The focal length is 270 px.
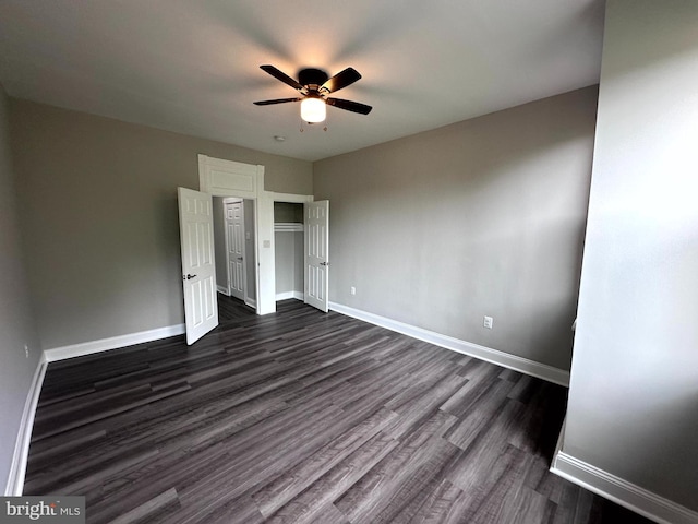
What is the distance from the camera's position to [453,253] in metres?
3.45

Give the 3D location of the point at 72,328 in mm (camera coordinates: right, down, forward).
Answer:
(-3210, 766, 3162)

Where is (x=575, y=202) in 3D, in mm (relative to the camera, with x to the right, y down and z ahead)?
(2125, -558, 2557)

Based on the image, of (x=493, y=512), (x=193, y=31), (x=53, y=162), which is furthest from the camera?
(x=53, y=162)

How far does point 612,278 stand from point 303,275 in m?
4.89

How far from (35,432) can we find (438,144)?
4.69 m

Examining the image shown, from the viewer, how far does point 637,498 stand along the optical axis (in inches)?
60.0

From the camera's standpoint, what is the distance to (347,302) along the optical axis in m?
4.96

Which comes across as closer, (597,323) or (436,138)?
(597,323)

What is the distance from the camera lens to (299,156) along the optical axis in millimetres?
4961

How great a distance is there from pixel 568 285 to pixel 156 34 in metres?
3.92

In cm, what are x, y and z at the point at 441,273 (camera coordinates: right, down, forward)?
(122, 15, 360)

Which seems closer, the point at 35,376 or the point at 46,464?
the point at 46,464

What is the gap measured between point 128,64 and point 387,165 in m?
3.03

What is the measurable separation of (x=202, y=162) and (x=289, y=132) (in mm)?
1398

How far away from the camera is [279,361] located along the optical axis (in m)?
3.17

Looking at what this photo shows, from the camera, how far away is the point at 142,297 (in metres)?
3.59

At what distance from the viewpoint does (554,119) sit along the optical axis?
2.63 metres

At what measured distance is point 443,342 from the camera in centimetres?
363

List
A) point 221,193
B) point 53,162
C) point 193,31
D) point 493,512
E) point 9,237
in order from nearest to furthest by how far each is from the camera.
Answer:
point 493,512, point 193,31, point 9,237, point 53,162, point 221,193

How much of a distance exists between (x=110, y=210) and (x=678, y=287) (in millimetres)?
5002

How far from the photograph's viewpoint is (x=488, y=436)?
6.81ft

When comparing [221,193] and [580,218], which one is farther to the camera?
[221,193]
